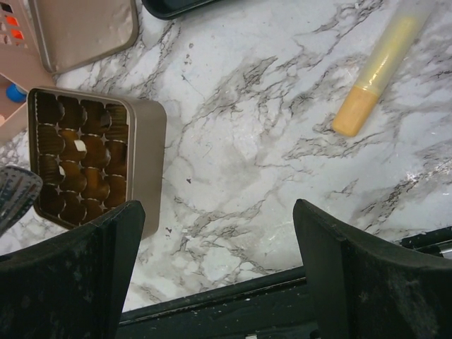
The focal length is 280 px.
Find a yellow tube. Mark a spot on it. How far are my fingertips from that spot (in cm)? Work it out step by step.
Where the fingertips would meet: at (217, 207), depth: about 14.9 cm
Yellow tube: at (407, 22), depth: about 21.4 cm
Ahead = object depth - fingertip depth = 21.4 - 14.9 = 6.5 cm
Right of the fingertips: about 14.6 cm
Down from the fingertips: about -13.6 cm
Straight-line distance = sqrt(ahead^2 + right^2 + down^2) = sqrt(6.5^2 + 14.6^2 + (-13.6)^2) = 21.0 cm
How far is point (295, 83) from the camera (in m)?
0.271
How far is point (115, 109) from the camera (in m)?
0.312
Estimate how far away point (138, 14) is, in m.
0.334
